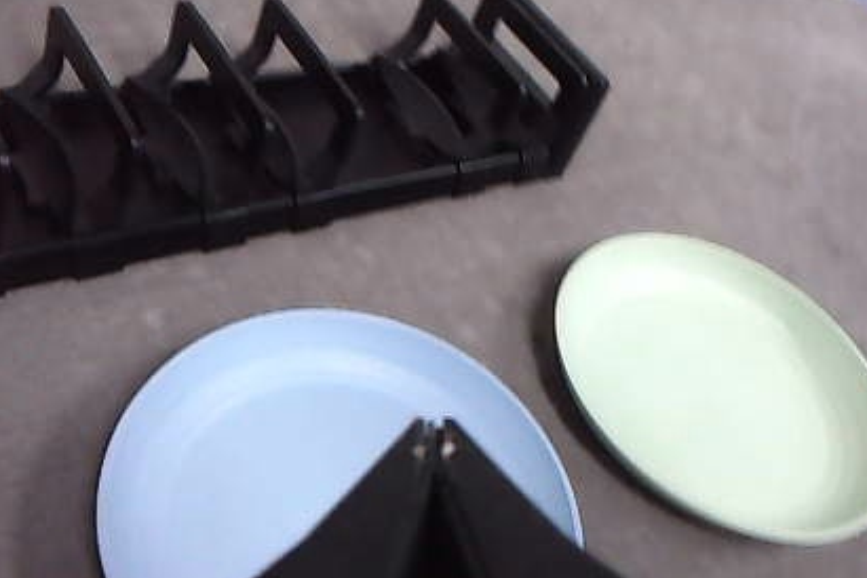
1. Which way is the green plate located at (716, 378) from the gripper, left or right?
Right
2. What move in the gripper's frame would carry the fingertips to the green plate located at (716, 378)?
160 millimetres to the right, 182 millimetres down and 370 millimetres forward
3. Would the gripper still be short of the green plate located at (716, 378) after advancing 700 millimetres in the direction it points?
No
